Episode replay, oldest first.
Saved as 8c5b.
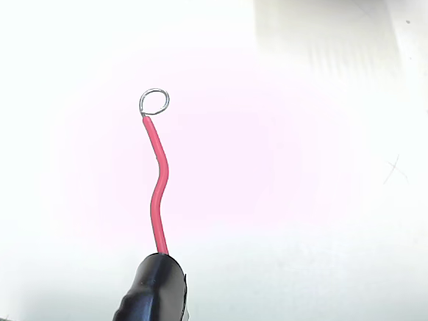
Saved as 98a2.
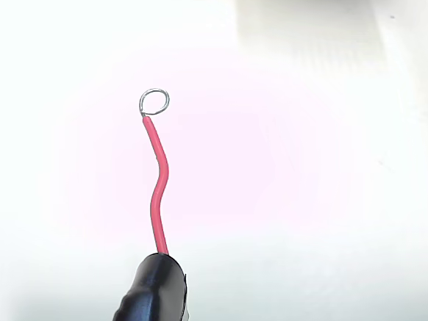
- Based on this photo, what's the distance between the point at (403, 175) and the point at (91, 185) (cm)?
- 16.6 centimetres
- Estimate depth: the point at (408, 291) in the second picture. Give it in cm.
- 23.1 centimetres
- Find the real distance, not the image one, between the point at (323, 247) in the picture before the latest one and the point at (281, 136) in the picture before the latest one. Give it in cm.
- 6.4 centimetres
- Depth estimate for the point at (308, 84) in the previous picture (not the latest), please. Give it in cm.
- 28.1 centimetres
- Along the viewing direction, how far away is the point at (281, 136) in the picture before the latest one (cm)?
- 26.7 centimetres
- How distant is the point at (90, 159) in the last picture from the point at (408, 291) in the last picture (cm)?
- 18.0 centimetres
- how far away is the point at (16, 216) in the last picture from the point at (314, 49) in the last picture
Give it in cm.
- 19.6 centimetres
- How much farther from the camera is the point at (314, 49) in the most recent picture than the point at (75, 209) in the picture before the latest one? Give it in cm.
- 4.4 centimetres
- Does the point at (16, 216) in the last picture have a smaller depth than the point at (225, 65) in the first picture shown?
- Yes
